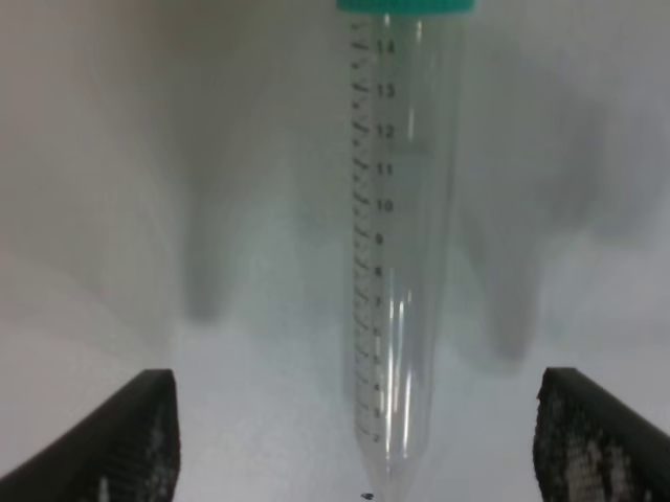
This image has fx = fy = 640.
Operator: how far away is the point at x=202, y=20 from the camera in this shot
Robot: 11.5 cm
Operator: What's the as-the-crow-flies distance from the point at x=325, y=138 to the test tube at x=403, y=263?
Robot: 3.1 cm
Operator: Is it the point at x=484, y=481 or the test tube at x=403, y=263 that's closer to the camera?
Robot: the test tube at x=403, y=263
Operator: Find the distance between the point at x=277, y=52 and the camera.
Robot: 11.7 cm
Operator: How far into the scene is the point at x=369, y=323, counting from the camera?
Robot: 14.0 cm
